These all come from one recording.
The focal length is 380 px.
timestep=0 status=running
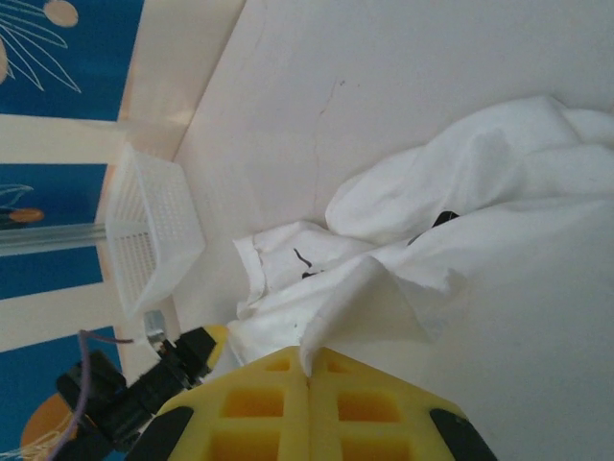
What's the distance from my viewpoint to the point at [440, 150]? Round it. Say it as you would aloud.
Thirty-one centimetres

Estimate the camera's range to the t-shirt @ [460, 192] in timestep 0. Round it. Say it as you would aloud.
Thirty centimetres

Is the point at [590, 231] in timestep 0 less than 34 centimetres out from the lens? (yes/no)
Yes

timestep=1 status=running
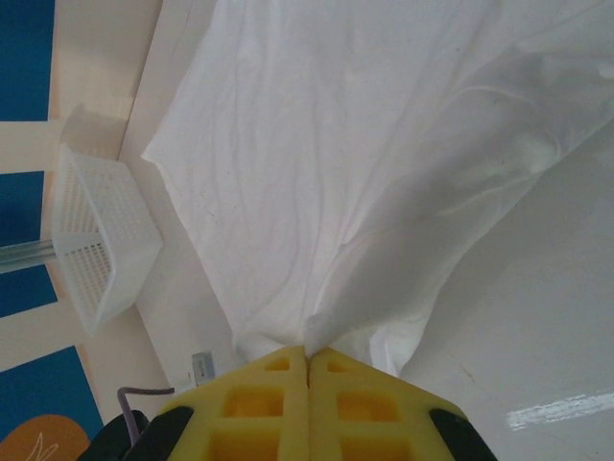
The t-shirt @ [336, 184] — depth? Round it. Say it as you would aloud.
Thirty-six centimetres

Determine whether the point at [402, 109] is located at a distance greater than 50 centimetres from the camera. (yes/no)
No

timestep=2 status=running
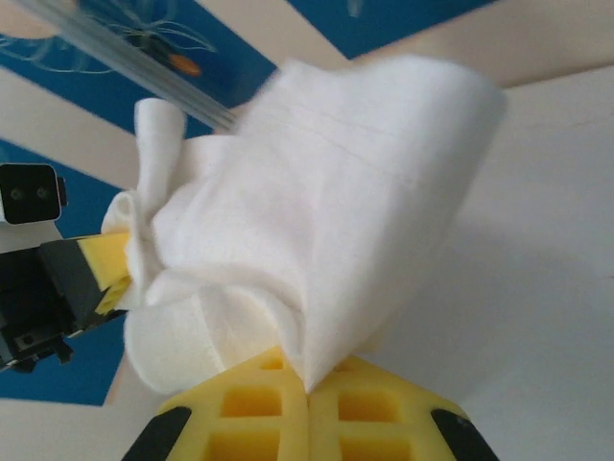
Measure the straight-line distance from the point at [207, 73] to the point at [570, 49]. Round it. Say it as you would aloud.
Fifty-seven centimetres

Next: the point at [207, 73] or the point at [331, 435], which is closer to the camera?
The point at [331, 435]

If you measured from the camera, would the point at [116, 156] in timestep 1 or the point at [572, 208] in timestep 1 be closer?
The point at [572, 208] in timestep 1

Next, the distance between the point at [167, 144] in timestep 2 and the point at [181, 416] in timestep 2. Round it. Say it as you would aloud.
Nineteen centimetres

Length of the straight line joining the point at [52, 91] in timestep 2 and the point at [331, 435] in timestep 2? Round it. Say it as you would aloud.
Seventy-nine centimetres

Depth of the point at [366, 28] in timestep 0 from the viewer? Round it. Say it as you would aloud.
Thirty-six centimetres

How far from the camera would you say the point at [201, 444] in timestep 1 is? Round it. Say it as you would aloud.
Six centimetres

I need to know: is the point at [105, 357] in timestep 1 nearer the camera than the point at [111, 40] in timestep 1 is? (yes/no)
No

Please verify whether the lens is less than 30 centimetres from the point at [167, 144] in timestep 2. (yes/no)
Yes

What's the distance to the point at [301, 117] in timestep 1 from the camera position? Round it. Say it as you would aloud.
Thirty-eight centimetres

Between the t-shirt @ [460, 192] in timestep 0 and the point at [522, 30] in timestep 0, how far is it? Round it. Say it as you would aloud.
Twelve centimetres

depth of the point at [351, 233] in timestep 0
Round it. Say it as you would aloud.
Thirty-seven centimetres

